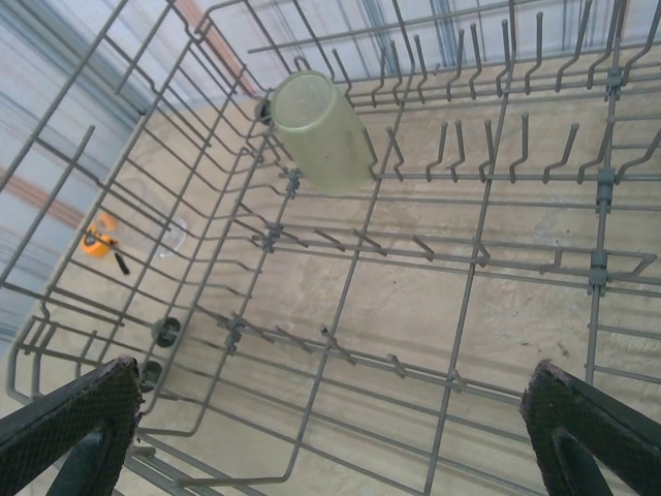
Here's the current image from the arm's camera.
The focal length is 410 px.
the pale yellow-green plastic tumbler at pixel (320, 129) physical width - 6.8 centimeters
the pale yellow-green plastic tumbler at pixel (320, 129) z distance from camera - 33.0 centimeters
the pale yellow-green plastic tumbler at pixel (320, 129) tip-to-tip length - 12.8 centimeters
